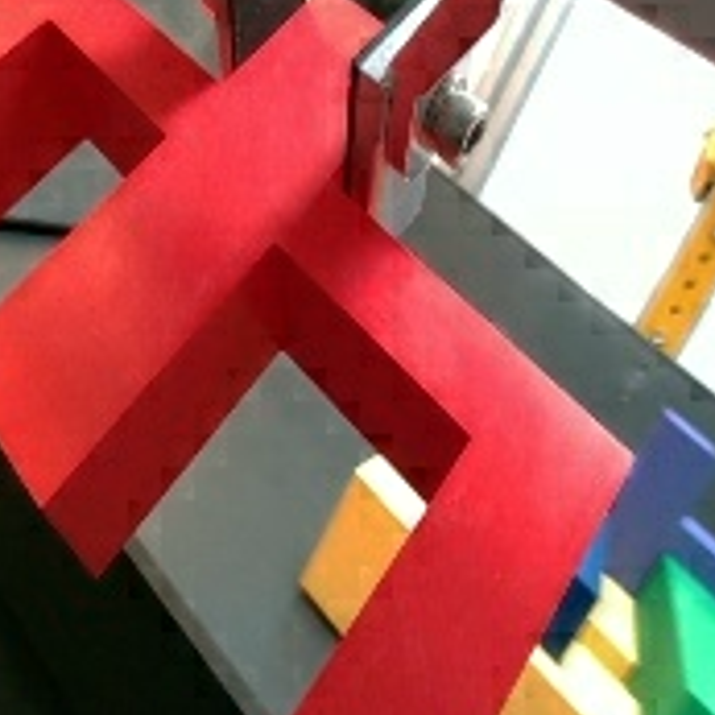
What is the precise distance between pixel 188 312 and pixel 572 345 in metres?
0.49

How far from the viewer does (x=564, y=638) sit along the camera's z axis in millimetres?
273

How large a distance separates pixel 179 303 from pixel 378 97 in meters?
0.04

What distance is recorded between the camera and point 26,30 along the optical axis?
0.436 ft

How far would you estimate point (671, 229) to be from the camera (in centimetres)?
65.9

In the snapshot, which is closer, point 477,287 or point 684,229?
point 477,287

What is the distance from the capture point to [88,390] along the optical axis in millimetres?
100

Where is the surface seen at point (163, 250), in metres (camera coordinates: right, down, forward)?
(-0.034, -0.014, 0.111)

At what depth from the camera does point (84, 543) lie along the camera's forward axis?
4.23 inches

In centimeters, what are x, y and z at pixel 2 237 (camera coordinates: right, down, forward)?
(-20.5, -5.2, 34.8)

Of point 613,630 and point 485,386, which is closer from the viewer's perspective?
point 485,386

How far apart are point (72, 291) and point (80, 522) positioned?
29 millimetres

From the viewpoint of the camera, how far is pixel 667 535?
384mm

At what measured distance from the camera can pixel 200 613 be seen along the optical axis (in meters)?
0.25

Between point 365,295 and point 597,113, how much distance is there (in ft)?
2.09

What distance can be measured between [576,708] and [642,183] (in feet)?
1.66

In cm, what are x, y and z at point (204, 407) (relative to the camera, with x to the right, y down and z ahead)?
(-2.9, 0.7, 11.9)

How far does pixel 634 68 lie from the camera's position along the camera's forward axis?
0.66 m

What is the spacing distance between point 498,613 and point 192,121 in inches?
3.37

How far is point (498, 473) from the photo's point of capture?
10.0 centimetres

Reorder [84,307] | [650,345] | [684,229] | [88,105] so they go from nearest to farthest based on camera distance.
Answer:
1. [84,307]
2. [88,105]
3. [650,345]
4. [684,229]

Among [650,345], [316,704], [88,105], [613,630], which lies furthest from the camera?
[650,345]

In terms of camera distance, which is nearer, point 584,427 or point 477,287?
point 584,427
